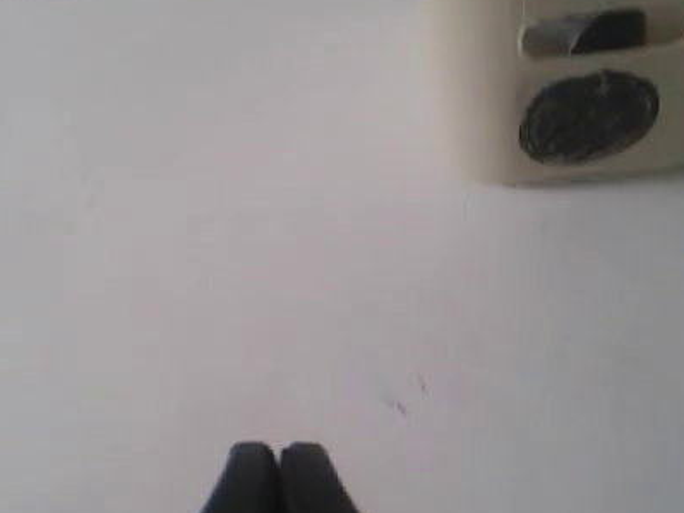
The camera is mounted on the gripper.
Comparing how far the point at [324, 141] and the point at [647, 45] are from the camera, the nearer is the point at [647, 45].
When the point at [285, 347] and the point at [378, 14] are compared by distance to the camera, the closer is the point at [285, 347].
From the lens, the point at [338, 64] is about 605 millimeters away.
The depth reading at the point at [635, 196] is 475 millimeters.
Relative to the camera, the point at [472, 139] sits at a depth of 468 millimeters.
